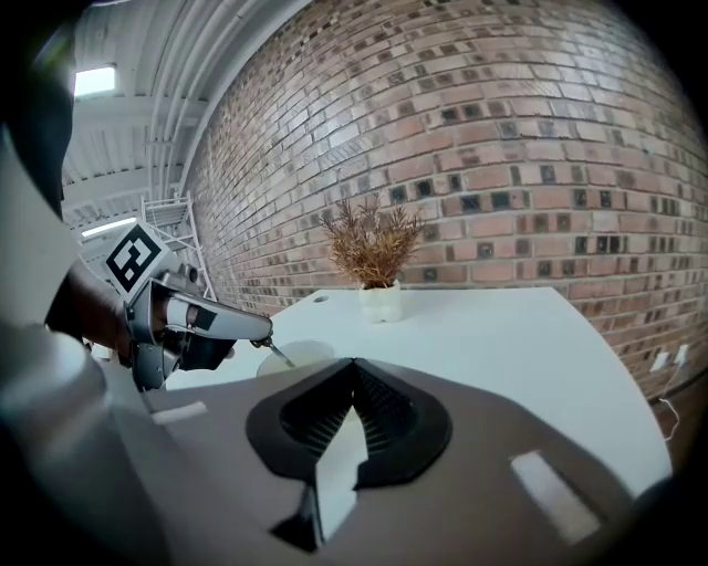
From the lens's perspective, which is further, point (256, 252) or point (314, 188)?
point (256, 252)

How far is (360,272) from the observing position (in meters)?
0.323

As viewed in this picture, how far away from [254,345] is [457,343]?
0.989 ft

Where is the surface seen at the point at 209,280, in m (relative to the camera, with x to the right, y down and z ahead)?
(-1.786, 0.025, 1.690)

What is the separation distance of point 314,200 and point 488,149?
564mm

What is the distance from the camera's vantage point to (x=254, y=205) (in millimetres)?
784

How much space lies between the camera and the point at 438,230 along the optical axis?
413 millimetres

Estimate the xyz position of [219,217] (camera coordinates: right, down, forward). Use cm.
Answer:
(-107.7, -48.9, 108.3)

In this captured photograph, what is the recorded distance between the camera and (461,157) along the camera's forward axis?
32.0cm

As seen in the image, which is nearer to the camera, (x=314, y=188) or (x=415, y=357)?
(x=415, y=357)

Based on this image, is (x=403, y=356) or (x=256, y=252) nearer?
(x=403, y=356)

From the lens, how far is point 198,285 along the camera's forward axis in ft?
5.973

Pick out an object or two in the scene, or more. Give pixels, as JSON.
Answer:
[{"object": "ceiling strip light", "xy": [94, 81]}]

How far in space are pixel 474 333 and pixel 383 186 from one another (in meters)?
0.435

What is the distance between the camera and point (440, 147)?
335 millimetres

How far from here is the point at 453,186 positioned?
0.357 metres

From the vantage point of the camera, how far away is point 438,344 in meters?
0.261

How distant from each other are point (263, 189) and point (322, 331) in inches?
29.52
